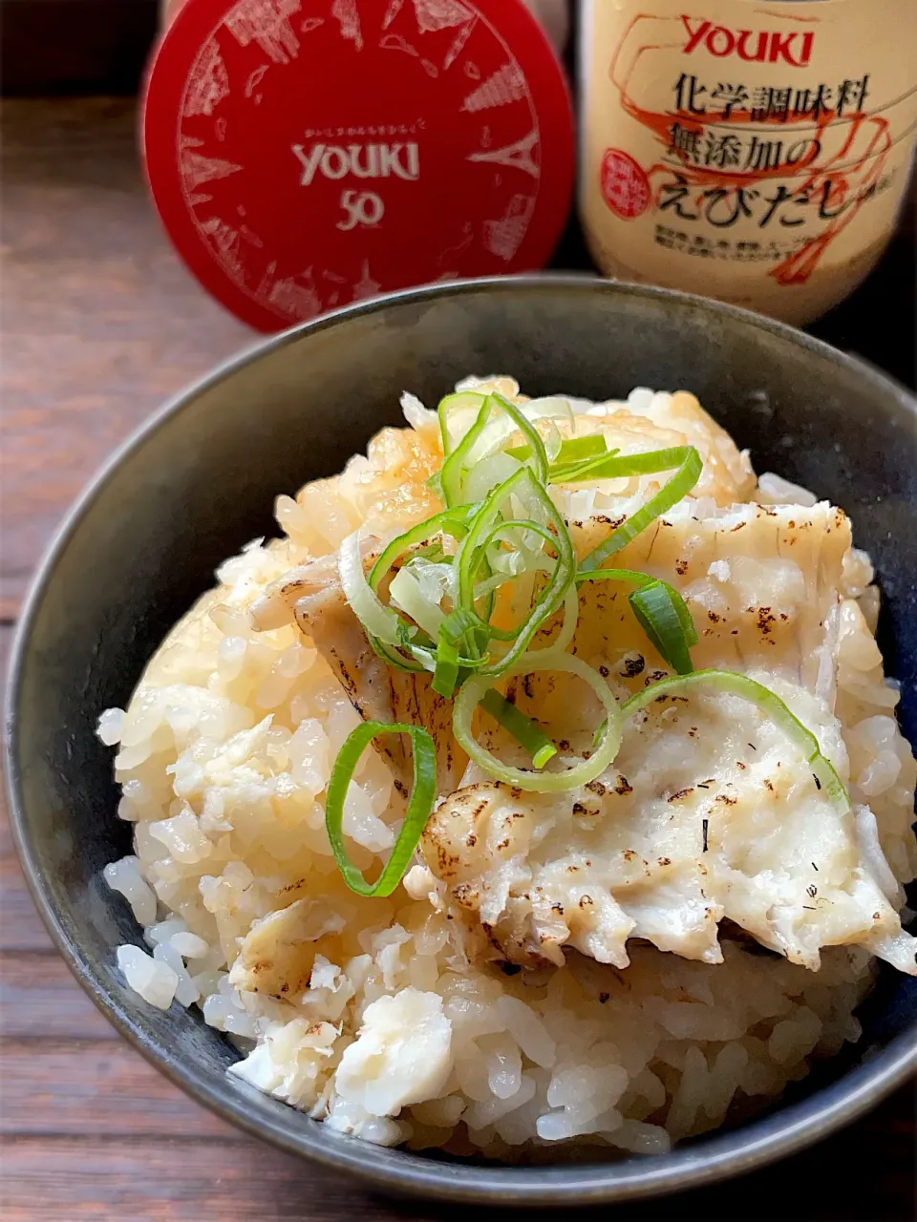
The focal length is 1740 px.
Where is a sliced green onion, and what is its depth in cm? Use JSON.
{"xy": [767, 706], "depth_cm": 21.4}
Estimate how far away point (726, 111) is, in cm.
27.1
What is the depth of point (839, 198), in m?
0.283
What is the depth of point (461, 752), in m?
0.219
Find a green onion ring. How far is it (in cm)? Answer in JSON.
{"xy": [411, 815], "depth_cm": 21.2}
